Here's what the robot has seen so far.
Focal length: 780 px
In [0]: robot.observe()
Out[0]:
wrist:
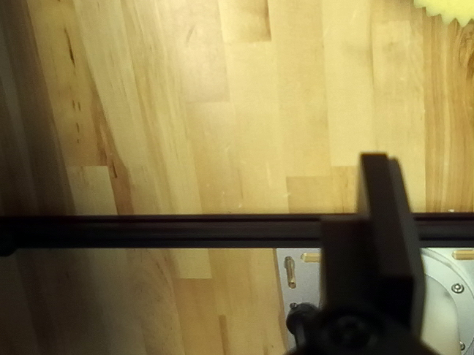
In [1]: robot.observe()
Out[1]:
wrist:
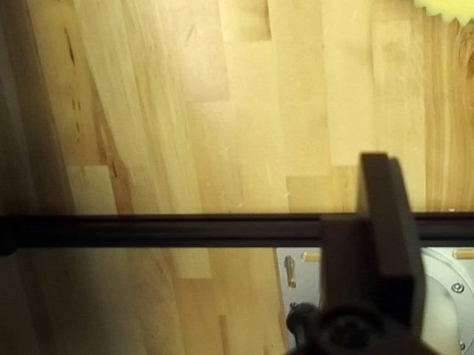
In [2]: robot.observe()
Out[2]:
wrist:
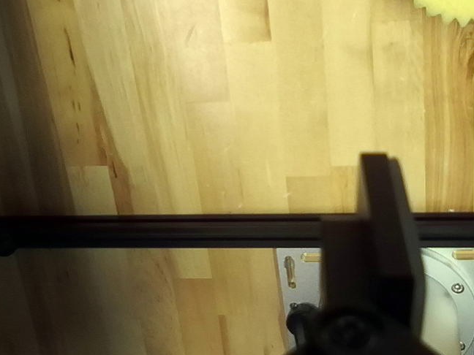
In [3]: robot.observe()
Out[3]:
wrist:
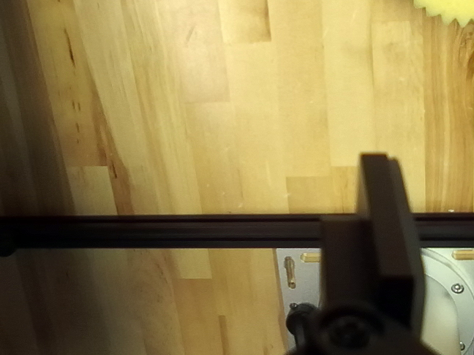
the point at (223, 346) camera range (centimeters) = 67.8
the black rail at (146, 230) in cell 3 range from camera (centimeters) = 62.6
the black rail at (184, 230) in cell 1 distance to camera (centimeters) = 61.8
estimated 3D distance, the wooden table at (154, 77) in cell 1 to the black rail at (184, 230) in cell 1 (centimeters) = 12.2
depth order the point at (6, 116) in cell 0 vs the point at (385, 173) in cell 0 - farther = point at (6, 116) in cell 0
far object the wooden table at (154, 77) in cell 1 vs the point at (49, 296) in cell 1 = point at (49, 296) in cell 1
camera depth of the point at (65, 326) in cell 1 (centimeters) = 70.4
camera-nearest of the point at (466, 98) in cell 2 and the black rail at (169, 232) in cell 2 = point at (466, 98) in cell 2
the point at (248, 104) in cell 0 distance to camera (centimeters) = 57.6
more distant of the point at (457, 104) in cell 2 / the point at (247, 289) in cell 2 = point at (247, 289) in cell 2
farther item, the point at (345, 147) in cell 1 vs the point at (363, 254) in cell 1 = point at (345, 147) in cell 1
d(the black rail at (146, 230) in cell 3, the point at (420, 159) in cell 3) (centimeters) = 22.2
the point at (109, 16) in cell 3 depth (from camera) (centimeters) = 57.1
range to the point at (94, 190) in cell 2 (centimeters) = 63.6
